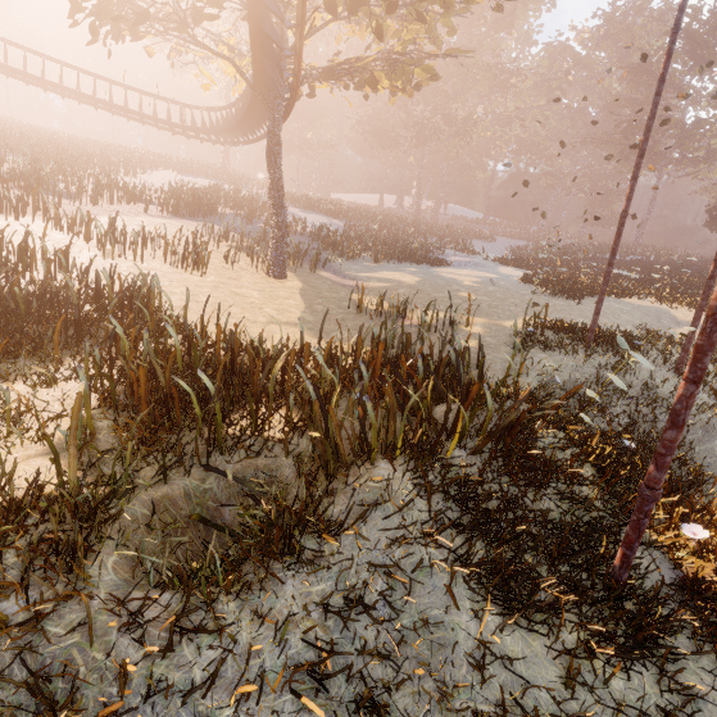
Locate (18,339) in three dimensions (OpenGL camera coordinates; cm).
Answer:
(-631, 37, -739)

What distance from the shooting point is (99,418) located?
6.00 meters

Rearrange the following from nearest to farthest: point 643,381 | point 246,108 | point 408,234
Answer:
point 643,381 → point 246,108 → point 408,234

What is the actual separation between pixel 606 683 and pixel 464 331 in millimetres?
9696

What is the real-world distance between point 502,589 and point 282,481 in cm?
275

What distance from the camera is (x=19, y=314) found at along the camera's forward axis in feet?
27.5

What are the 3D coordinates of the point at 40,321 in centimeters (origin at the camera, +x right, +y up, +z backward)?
(-660, 78, -826)

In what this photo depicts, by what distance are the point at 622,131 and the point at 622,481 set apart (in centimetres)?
5339

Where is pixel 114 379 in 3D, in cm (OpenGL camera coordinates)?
(-440, -36, -727)

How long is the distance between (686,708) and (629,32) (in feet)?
265

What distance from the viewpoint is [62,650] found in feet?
9.86

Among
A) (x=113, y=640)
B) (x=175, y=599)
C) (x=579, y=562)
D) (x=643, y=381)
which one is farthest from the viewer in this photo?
(x=643, y=381)

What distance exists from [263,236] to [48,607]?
18955 millimetres

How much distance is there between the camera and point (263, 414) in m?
6.36

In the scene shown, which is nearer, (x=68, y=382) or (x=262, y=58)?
(x=68, y=382)

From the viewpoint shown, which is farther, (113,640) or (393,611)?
(393,611)

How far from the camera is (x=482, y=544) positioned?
5.17 meters

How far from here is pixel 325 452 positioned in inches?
223

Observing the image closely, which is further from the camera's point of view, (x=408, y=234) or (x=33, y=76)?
(x=408, y=234)

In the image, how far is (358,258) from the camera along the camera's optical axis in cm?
2484

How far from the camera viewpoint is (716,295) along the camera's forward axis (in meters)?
3.94

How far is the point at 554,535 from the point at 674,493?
3.20 m

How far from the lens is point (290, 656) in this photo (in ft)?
11.3
